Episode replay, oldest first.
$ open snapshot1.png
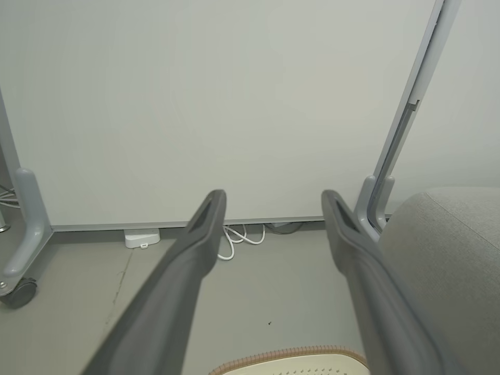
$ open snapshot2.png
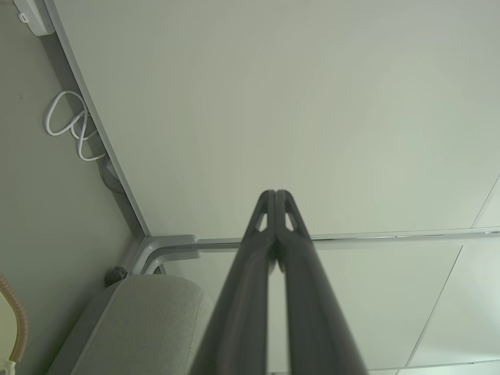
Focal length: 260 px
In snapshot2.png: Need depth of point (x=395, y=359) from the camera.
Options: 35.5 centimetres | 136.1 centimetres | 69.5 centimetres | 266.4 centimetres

136.1 centimetres

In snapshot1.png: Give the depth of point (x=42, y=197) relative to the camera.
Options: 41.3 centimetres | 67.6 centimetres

67.6 centimetres

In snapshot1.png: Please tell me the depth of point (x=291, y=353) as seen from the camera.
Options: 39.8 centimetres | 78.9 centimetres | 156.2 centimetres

39.8 centimetres

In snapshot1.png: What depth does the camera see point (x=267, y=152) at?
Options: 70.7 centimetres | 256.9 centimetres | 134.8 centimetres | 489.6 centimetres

70.7 centimetres

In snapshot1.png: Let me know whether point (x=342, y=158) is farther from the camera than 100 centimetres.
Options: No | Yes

No

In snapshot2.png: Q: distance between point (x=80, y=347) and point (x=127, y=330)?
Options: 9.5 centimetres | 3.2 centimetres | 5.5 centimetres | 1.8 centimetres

9.5 centimetres

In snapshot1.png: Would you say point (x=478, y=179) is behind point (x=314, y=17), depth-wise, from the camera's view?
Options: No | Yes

Yes

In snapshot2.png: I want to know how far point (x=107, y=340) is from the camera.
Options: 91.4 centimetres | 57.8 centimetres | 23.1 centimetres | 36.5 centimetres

57.8 centimetres

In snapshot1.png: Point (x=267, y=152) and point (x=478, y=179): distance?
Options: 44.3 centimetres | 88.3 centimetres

88.3 centimetres

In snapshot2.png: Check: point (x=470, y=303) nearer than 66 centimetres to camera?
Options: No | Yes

No

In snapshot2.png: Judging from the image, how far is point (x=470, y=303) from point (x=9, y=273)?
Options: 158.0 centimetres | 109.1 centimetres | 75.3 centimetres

158.0 centimetres

